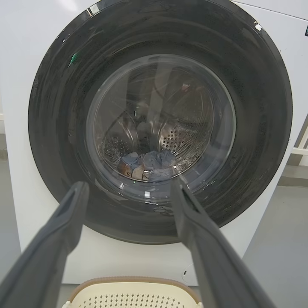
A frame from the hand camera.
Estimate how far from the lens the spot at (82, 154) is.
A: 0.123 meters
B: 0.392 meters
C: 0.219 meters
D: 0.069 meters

B: 0.392 meters

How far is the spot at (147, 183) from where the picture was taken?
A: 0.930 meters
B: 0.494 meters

B: 0.494 meters

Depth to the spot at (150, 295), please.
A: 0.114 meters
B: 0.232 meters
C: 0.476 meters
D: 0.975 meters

C: 0.476 meters

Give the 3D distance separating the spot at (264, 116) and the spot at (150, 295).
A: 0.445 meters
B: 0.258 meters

A: 0.445 meters

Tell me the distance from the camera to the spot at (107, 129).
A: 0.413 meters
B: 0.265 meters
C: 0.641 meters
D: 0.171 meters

A: 0.413 meters

